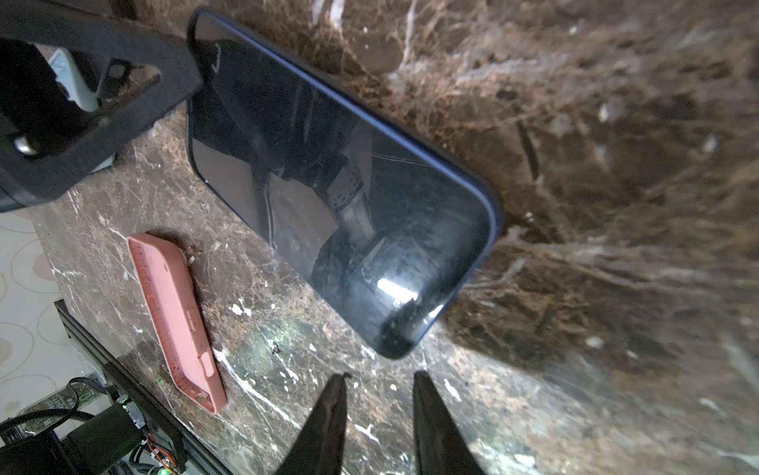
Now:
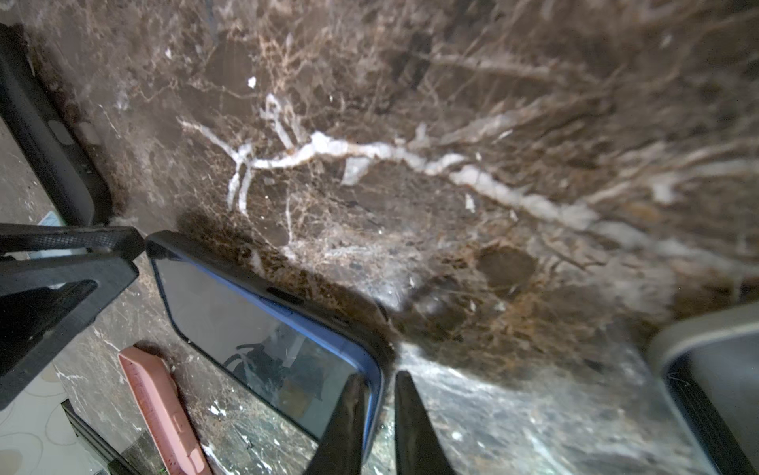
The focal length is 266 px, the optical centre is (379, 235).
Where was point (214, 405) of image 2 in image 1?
[237, 303]
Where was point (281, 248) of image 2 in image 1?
[385, 77]
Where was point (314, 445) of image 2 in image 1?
[365, 352]
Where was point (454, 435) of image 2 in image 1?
[591, 341]
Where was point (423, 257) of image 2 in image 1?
[643, 66]
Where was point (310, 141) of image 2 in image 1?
out of view
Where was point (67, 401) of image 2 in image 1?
[61, 301]
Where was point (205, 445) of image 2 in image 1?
[218, 350]
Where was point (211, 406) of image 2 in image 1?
[233, 305]
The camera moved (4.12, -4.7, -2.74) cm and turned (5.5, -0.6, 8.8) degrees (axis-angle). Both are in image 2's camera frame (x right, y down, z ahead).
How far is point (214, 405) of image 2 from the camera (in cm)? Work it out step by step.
Same point in image 1: (237, 303)
Lens distortion: small, but non-square pixels can throw off triangulation
Estimated depth ≈ 20.1 cm
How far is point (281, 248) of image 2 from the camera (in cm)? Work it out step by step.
Same point in image 1: (385, 77)
Lens distortion: small, but non-square pixels can throw off triangulation
Estimated depth ≈ 12.3 cm
